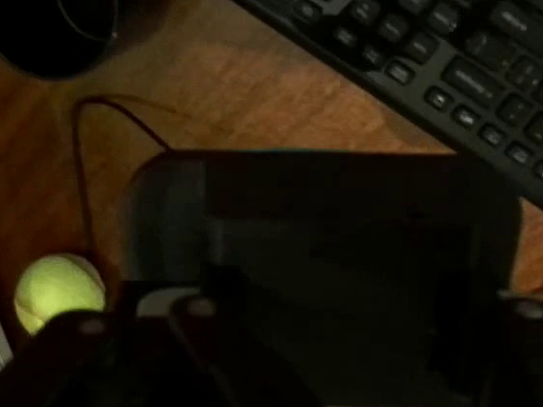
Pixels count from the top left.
For this image, determine the depth of pixel (443,115). Roughly is fine.
42 centimeters
For this image, determine the depth of the tennis ball near (59,291). Roughly is fine.
47 centimeters
For this image, determine the depth of the keyboard near (534,79). Roughly is fine.
41 centimeters
